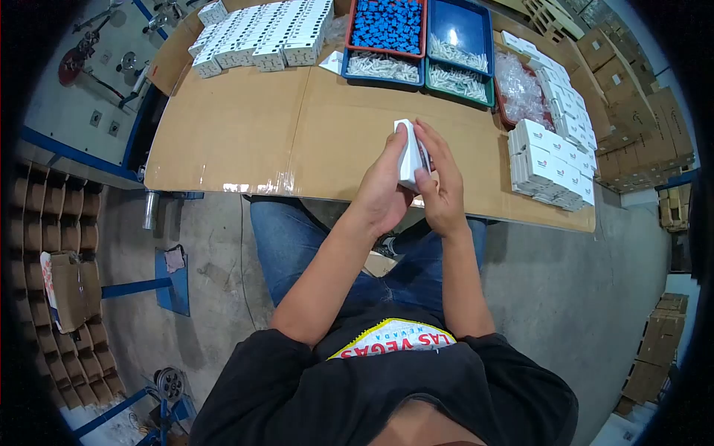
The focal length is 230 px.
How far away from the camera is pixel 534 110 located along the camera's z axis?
534 millimetres

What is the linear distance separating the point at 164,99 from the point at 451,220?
1016 millimetres

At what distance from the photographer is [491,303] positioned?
1.227 metres

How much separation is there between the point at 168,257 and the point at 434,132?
173.1 centimetres

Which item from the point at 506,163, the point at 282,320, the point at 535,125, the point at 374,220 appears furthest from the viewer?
the point at 506,163

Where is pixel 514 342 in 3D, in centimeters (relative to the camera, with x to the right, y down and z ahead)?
(114.4, 85.2, 121.5)

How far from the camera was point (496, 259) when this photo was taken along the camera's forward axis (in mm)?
1247

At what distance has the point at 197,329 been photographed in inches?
46.52

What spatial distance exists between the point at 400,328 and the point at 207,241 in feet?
4.414

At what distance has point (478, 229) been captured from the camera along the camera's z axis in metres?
0.577

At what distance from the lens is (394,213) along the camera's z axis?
294mm

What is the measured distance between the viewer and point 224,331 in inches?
46.75

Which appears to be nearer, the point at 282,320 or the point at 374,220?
the point at 374,220

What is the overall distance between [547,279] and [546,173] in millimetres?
1275

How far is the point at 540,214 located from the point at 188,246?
1829mm

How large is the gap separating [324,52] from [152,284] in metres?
1.867

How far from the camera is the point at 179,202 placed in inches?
45.99

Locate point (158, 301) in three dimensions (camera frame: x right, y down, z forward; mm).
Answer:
(-1515, 570, 1164)

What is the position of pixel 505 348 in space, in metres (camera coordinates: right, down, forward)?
(0.235, 0.196, 0.271)

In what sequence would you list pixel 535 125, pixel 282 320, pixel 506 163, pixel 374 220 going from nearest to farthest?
pixel 374 220
pixel 282 320
pixel 535 125
pixel 506 163

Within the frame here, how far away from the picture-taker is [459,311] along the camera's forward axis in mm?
348

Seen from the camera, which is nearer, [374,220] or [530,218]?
[374,220]
